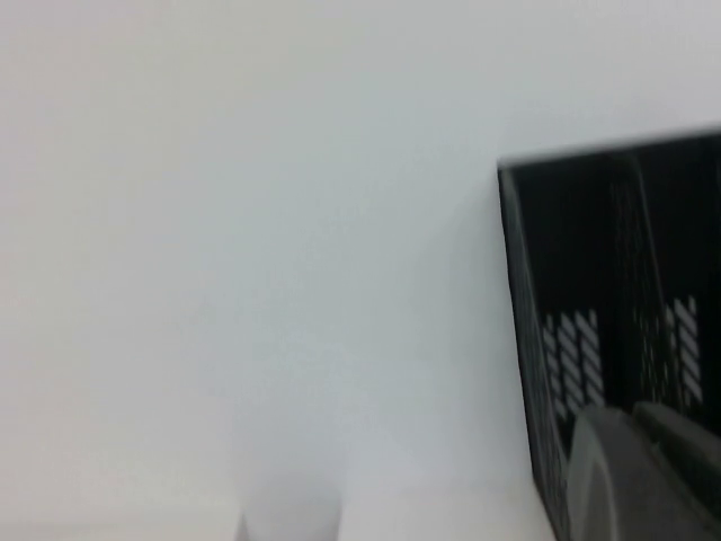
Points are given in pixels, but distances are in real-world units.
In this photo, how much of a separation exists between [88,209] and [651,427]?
47.1 cm

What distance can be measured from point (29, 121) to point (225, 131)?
5.48 inches

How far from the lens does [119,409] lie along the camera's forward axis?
1.764 ft

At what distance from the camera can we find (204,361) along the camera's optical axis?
52.5cm

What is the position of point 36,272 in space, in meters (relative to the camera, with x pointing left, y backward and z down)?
(0.239, -0.513, -0.006)

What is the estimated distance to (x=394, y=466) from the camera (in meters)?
0.54

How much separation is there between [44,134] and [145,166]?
0.07 meters

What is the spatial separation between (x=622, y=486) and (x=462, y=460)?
18.52 inches

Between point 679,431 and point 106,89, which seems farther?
point 106,89

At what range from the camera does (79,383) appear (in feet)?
1.75

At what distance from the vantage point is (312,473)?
0.54m

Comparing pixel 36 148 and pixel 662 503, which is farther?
pixel 36 148

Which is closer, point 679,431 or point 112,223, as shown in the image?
point 679,431

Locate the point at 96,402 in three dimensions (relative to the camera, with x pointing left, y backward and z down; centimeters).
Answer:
(20.4, -53.7, 9.7)

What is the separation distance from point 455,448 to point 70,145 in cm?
36.5

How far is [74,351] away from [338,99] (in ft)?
0.91

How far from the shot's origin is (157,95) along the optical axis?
479 mm

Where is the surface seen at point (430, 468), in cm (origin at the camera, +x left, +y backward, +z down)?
(-5.9, -53.8, 14.9)

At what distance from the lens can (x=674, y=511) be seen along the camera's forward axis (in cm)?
7.7

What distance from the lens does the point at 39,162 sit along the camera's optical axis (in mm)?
493

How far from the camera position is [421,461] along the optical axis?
0.54 m
